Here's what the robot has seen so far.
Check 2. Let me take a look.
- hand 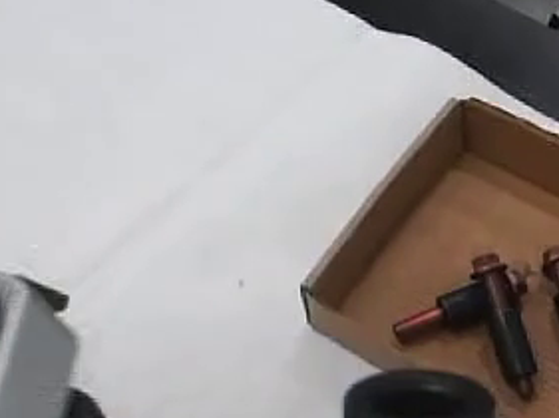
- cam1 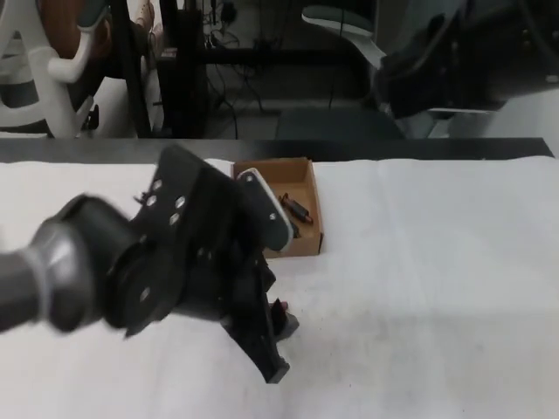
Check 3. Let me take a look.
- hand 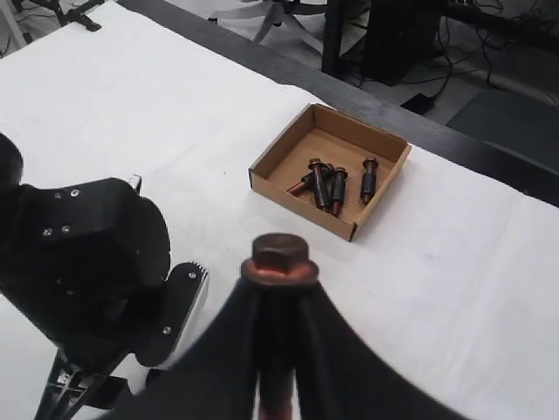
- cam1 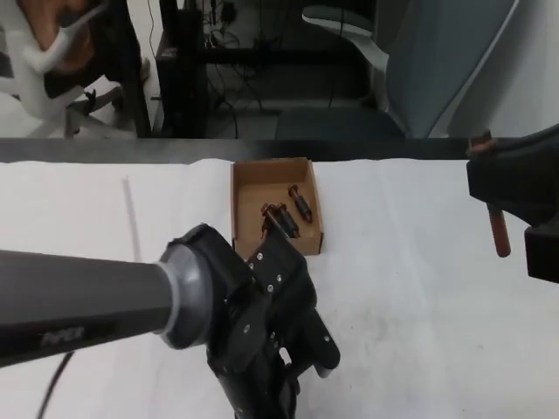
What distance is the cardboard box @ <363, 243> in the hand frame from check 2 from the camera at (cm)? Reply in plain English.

The cardboard box @ <363, 243> in the hand frame from check 2 is at a depth of 51.4 cm.

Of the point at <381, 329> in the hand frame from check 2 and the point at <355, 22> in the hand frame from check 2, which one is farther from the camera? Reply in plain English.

Seen from the camera, of the point at <355, 22> in the hand frame from check 2 and the point at <381, 329> in the hand frame from check 2 the further one is the point at <355, 22> in the hand frame from check 2.

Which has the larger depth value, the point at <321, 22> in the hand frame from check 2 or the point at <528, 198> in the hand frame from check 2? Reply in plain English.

Comparing the point at <528, 198> in the hand frame from check 2 and the point at <321, 22> in the hand frame from check 2, the more distant object is the point at <321, 22> in the hand frame from check 2.

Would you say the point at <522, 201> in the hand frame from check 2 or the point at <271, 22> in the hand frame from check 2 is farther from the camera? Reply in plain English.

Between the point at <522, 201> in the hand frame from check 2 and the point at <271, 22> in the hand frame from check 2, the more distant from the lens is the point at <271, 22> in the hand frame from check 2.

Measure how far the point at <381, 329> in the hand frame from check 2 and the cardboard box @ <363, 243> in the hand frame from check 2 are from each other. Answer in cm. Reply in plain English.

The Euclidean distance from the point at <381, 329> in the hand frame from check 2 to the cardboard box @ <363, 243> in the hand frame from check 2 measures 4.6 cm.

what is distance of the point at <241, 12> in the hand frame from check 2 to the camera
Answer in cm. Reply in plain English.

The depth of the point at <241, 12> in the hand frame from check 2 is 65.7 cm.

